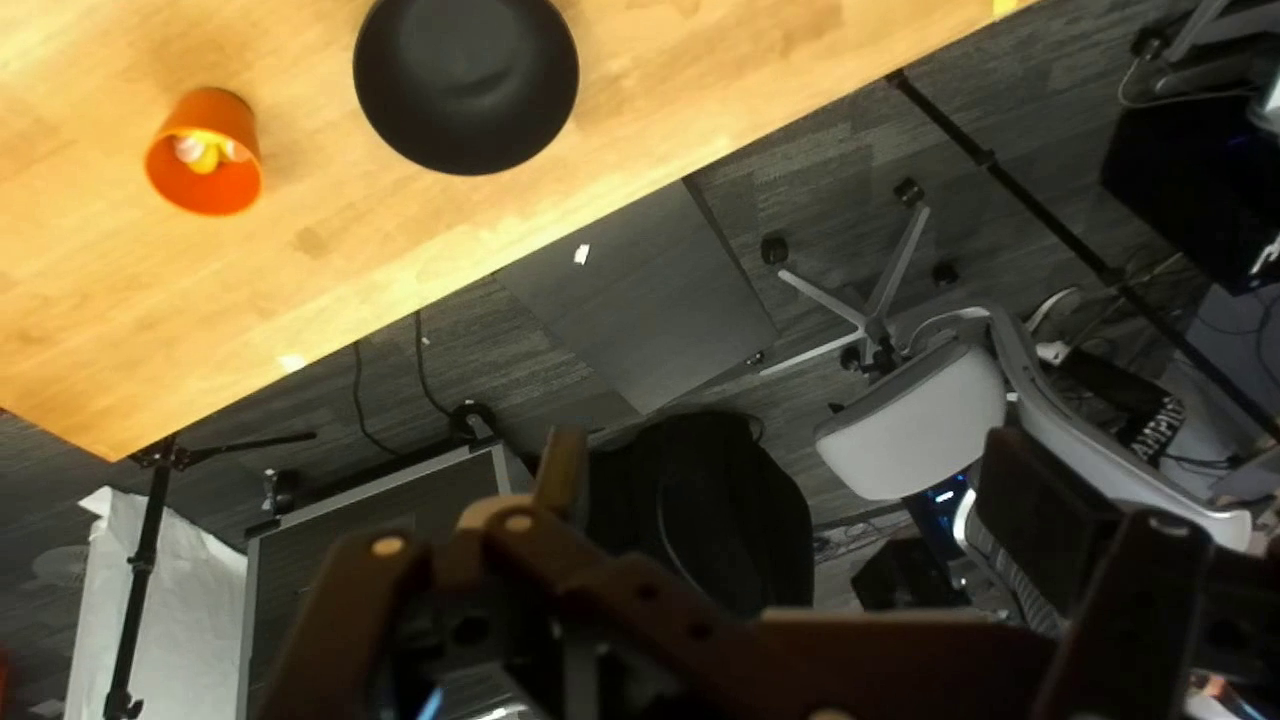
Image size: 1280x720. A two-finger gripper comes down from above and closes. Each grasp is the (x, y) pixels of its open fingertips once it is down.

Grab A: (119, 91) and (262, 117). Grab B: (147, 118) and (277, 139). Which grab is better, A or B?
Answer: B

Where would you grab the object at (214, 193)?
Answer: [[147, 109], [276, 148]]

